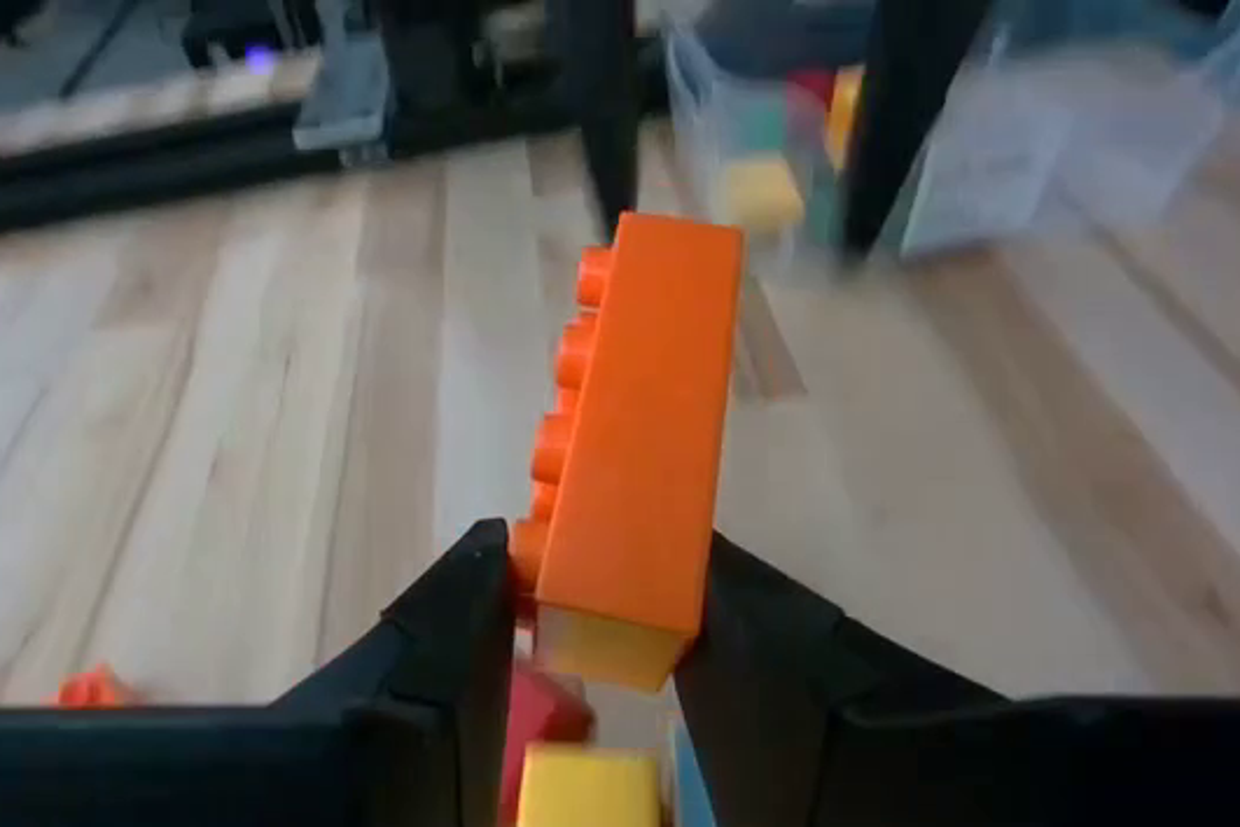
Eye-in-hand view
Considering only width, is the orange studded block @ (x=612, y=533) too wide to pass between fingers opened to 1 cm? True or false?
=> True.
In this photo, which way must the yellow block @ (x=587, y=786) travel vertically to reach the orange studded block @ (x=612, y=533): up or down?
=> up
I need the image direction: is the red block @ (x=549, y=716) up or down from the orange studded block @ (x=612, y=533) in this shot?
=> down
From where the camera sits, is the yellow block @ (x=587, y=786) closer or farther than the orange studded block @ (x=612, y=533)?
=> farther
